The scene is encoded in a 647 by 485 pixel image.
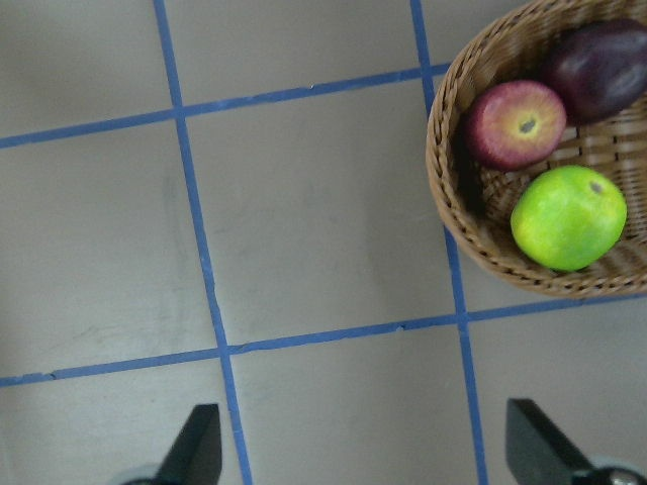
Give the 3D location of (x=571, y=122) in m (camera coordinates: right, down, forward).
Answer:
(0.204, -0.100, 0.387)

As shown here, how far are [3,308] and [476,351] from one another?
473 millimetres

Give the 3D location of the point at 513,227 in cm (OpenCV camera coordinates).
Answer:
(15.6, -1.3, 38.9)

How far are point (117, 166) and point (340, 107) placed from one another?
219 millimetres

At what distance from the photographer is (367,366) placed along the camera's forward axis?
46.3 centimetres

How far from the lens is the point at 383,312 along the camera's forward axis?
1.498 ft

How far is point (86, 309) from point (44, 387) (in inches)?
3.77

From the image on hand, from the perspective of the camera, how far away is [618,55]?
0.354 m

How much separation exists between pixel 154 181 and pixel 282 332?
0.629 ft

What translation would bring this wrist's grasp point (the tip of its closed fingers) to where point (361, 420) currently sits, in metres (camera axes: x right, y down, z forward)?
(0.024, 0.120, 0.310)

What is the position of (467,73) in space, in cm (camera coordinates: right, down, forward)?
(11.2, -13.4, 36.6)

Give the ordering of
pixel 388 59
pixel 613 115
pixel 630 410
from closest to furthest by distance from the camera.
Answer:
1. pixel 613 115
2. pixel 388 59
3. pixel 630 410

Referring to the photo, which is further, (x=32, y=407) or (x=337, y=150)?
(x=32, y=407)

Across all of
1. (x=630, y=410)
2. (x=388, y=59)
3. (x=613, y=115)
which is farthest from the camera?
(x=630, y=410)

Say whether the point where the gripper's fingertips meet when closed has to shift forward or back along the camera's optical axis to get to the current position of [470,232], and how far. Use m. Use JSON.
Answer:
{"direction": "forward", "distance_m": 0.214}

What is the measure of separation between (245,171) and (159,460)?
1.017 ft

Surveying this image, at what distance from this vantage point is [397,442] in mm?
472

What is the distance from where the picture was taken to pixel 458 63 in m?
0.366

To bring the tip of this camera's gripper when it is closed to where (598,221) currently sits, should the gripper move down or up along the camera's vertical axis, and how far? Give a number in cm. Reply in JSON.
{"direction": "up", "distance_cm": 7.4}

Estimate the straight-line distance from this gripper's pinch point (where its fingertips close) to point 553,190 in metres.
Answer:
0.273

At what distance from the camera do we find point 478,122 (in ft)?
1.213

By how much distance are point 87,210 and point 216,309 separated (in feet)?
0.517

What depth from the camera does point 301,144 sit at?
1.446 feet

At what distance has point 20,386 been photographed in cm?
47.9

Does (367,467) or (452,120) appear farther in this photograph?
(367,467)

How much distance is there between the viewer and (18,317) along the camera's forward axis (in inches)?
18.53

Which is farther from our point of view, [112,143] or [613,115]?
[112,143]
